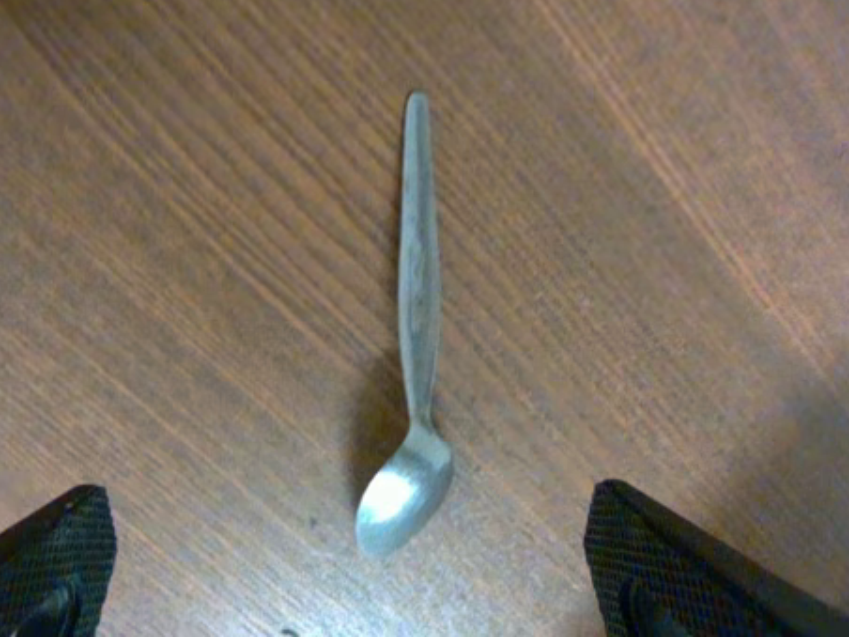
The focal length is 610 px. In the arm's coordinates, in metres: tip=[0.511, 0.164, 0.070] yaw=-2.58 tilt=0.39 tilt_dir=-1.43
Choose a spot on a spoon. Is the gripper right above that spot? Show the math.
Spoon: pixel (410, 485)
Going straight down, the gripper lands at: (306, 393)
Offset right in the image: about 0.029 m
Offset up in the image: about -0.027 m
Image right, in the arm's axes = (cos(yaw), sin(yaw)) = (cos(-2.58), sin(-2.58)) = (-0.846, -0.533)
Image up, in the arm's axes = (-sin(yaw), cos(yaw)) = (0.533, -0.846)
Move = offset right * image right + offset up * image up = 0.029 * (-0.846, -0.533) + (-0.027) * (0.533, -0.846) = (-0.039, 0.007) m
Goal = tip + move = (0.511, 0.164) + (-0.039, 0.007) = (0.472, 0.171) m
Distance to move = sqrt((-0.039)^2 + 0.007^2) = 0.040 m
Lined up (within 0.02 m)? 0.040 >= 0.02, so no
